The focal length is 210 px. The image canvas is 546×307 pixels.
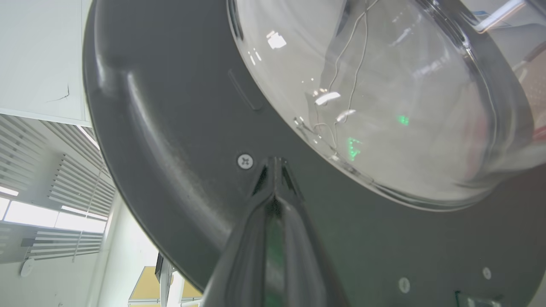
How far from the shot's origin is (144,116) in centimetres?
12.6

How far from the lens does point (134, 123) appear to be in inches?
4.90

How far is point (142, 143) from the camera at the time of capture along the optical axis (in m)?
0.122
